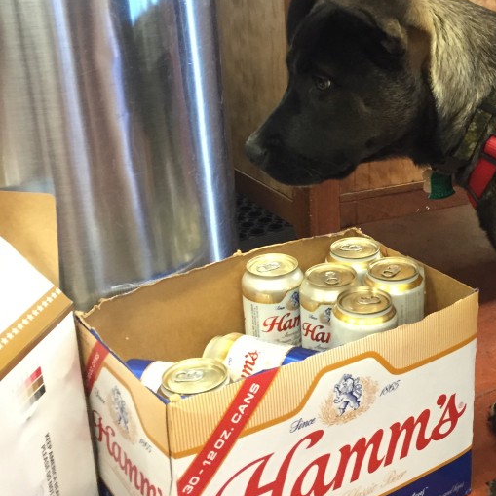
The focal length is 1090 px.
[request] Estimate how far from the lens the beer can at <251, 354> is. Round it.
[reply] 106cm
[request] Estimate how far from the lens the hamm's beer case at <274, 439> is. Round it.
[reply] 96cm
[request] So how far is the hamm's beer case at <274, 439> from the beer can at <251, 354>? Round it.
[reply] 13cm
